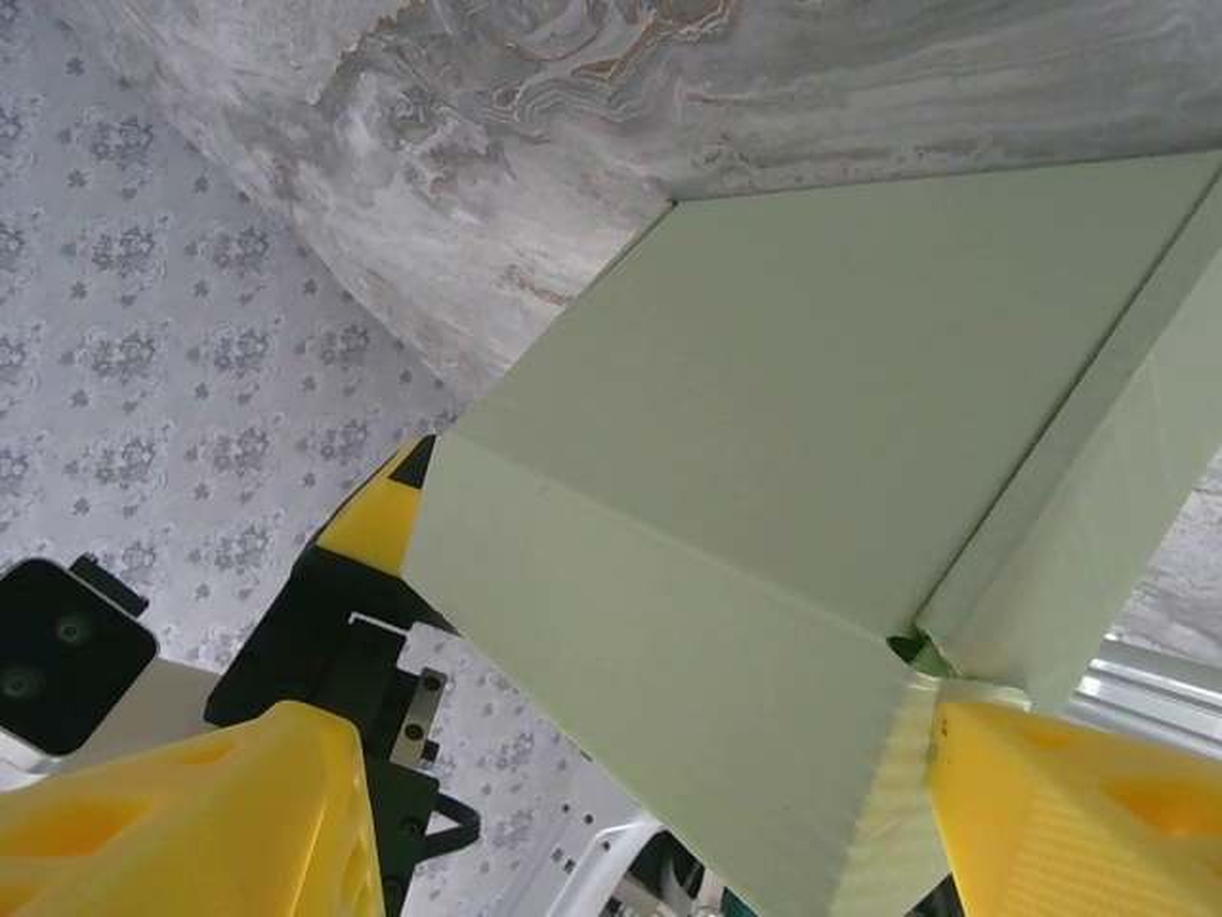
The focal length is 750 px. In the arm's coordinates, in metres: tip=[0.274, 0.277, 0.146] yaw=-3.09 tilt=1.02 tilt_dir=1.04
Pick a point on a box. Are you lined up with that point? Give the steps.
Box: at (800, 421)
Spot straight below the gripper: (1126, 106)
Offset right in the image ≈ -0.010 m
Offset up in the image ≈ -0.024 m
Image right, in the arm's axes = (cos(yaw), sin(yaw)) = (cos(-3.09), sin(-3.09)) = (-0.999, -0.052)
Image up, in the arm's axes = (-sin(yaw), cos(yaw)) = (0.052, -0.999)
Move = offset right * image right + offset up * image up = -0.010 * (-0.999, -0.052) + (-0.024) * (0.052, -0.999) = (0.009, 0.024) m
Goal = tip + move = (0.274, 0.277) + (0.009, 0.024) = (0.283, 0.301) m
Length of the move = sqrt(0.009^2 + 0.024^2) = 0.026 m
Lined up (within 0.02 m)? 0.026 >= 0.02, so no
